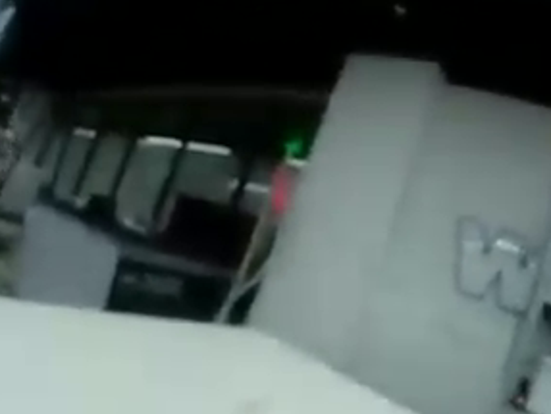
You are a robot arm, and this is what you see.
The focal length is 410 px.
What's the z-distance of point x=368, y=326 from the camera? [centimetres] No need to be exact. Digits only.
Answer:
254
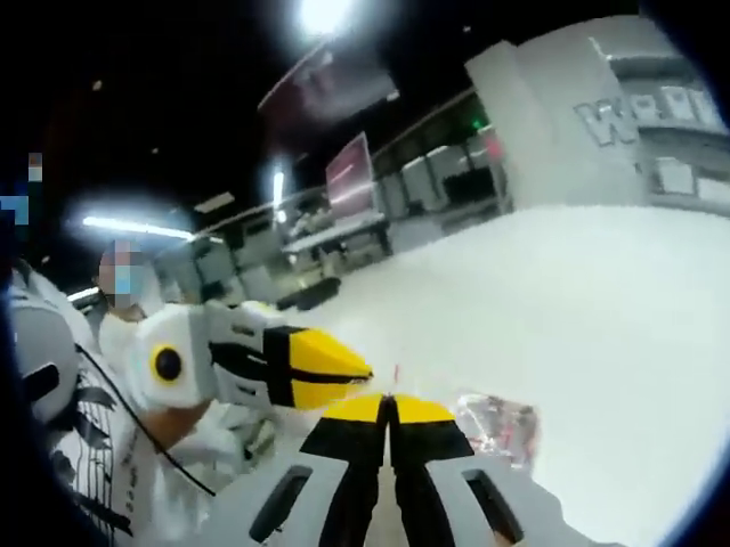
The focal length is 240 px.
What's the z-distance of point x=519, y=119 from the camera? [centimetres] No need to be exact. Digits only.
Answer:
182
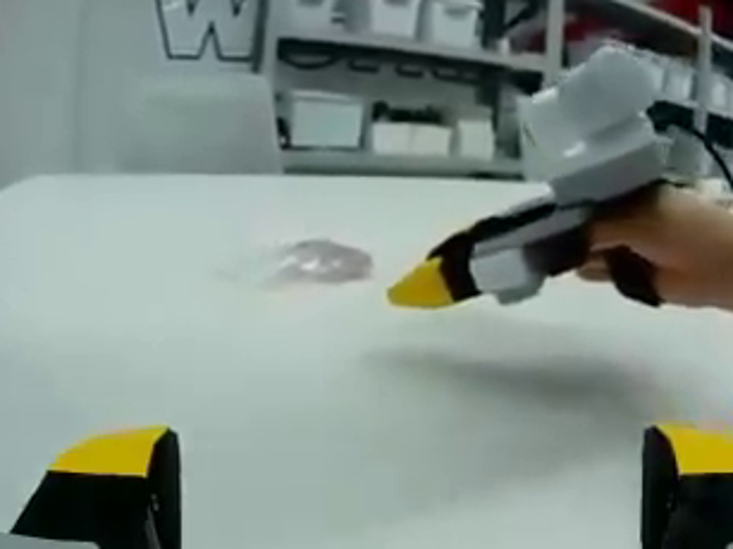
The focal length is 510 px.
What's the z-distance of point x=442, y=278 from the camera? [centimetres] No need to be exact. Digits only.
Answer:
29
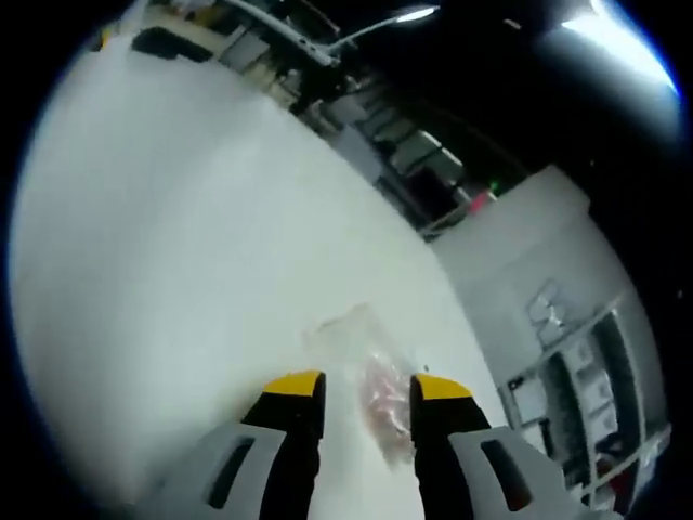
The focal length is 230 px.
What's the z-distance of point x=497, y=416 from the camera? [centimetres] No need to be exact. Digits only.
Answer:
47
